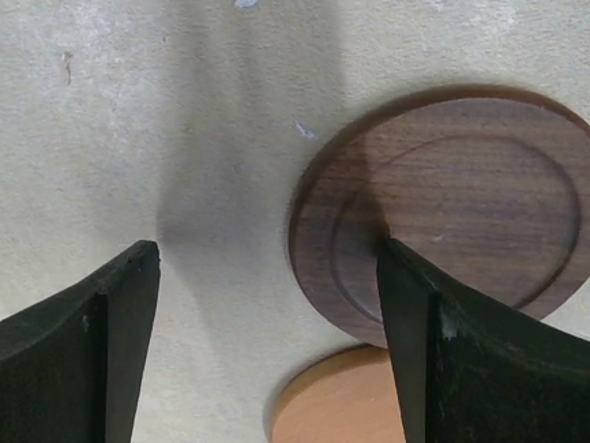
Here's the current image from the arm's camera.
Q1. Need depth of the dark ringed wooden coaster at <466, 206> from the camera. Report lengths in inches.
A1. 5.7 in

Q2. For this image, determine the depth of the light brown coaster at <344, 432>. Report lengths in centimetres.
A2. 20.2 cm

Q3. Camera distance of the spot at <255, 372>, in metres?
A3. 0.191 m

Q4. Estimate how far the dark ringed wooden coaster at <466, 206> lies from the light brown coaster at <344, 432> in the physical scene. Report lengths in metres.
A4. 0.103 m

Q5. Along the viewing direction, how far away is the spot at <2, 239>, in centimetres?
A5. 15.5 cm

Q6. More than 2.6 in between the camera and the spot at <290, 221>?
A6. yes

